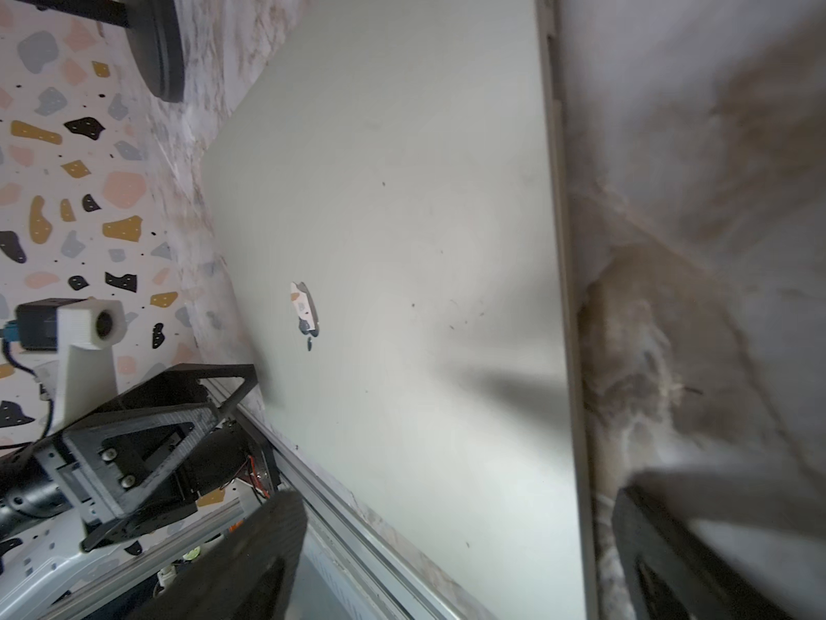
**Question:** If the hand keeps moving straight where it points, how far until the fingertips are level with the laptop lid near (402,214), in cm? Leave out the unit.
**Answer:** 6.1

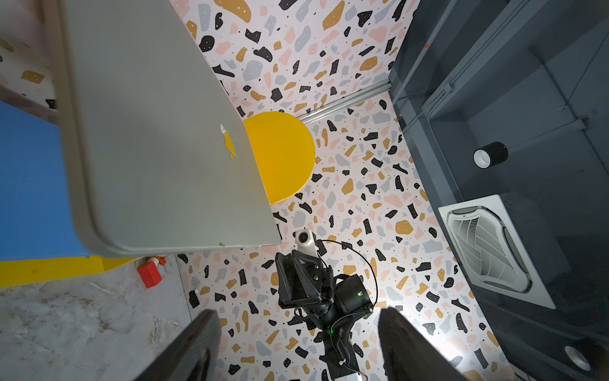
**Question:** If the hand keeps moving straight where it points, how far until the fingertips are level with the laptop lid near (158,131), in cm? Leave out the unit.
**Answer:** 4.3

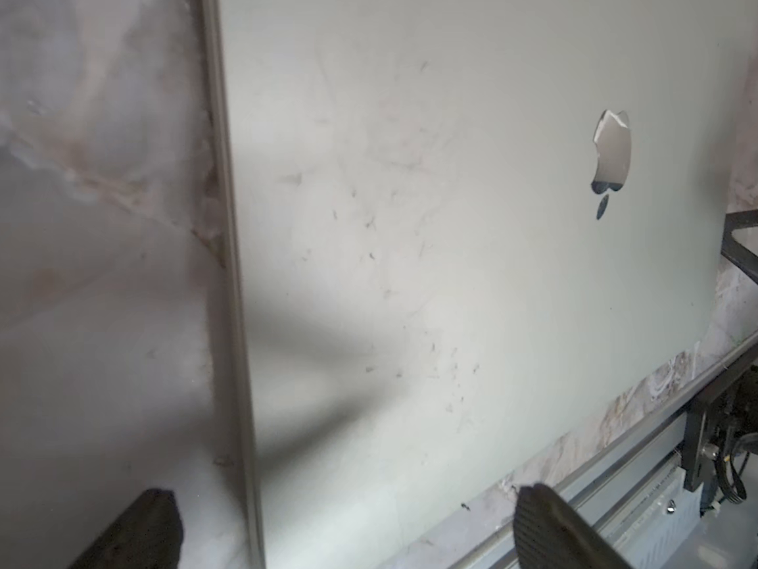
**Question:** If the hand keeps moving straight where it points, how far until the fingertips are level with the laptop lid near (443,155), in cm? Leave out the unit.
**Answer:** 5.5

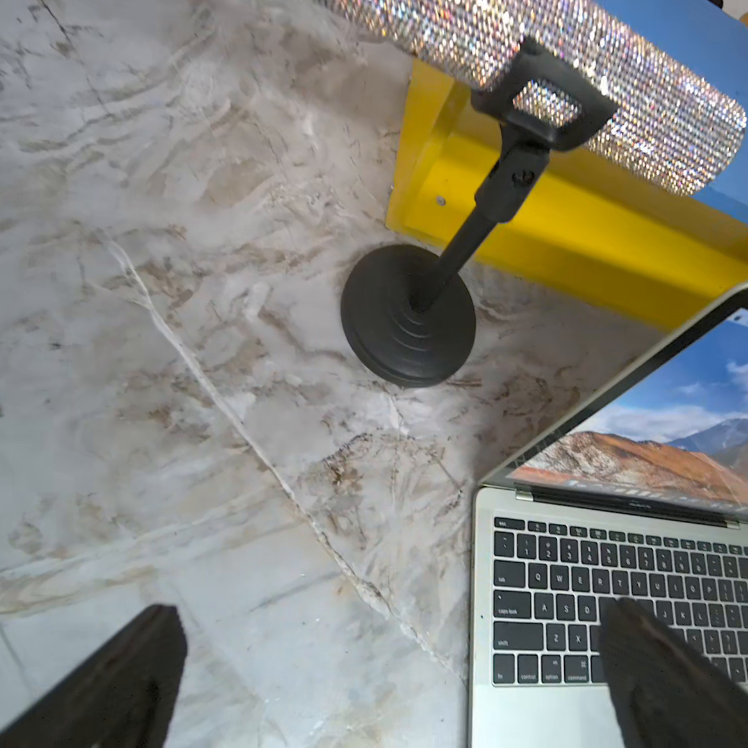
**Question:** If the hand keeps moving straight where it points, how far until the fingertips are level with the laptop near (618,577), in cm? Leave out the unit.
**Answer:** 17.6

